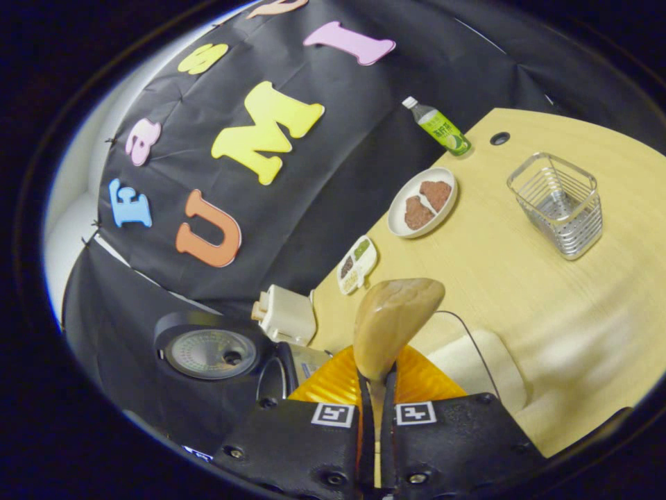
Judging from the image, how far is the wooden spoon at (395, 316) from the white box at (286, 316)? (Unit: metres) My estimate is 0.555 metres.
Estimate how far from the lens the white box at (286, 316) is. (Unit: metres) Roughly 0.583 metres from the viewpoint.
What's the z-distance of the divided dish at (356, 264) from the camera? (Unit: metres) Around 0.606 metres.
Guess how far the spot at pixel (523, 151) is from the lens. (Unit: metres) It's 0.269 metres away.
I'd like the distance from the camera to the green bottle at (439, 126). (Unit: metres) Roughly 0.387 metres from the viewpoint.
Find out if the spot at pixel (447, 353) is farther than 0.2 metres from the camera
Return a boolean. True
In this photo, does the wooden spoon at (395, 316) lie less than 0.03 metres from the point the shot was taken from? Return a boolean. False
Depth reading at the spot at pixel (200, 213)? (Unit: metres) It's about 0.763 metres away.
